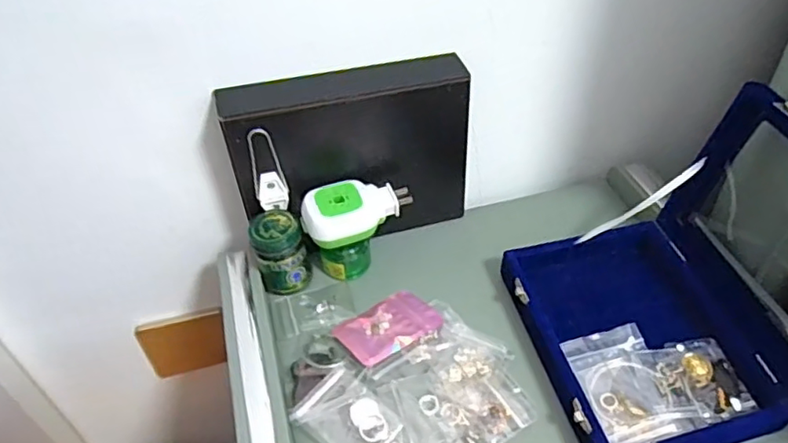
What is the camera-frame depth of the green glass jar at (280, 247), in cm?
52.0
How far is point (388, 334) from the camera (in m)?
0.501
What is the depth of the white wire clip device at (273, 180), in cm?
48.9
